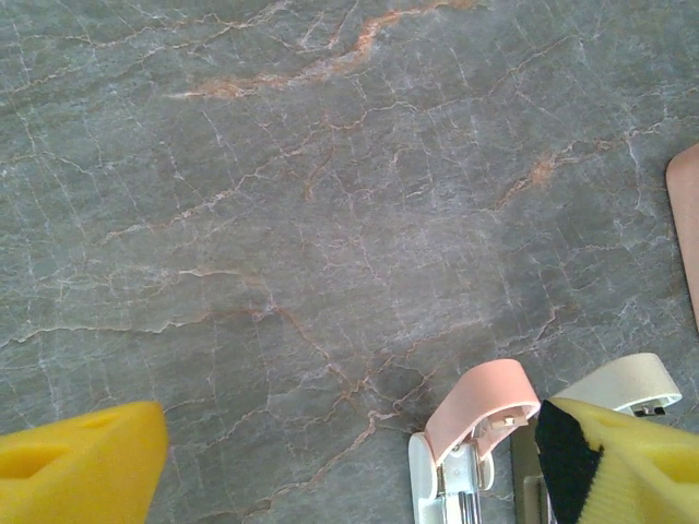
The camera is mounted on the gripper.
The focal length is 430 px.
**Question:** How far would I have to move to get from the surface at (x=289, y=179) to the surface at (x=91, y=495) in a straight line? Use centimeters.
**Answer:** 14.7cm

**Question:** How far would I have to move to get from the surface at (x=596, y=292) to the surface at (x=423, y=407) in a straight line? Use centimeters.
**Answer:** 11.2cm

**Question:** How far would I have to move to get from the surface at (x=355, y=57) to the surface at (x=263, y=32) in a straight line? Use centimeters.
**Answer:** 4.5cm

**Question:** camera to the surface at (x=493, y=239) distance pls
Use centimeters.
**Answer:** 21.3cm

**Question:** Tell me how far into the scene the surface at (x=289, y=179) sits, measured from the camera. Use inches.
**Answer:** 7.7in

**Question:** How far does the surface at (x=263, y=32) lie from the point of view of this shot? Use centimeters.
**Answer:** 20.2cm

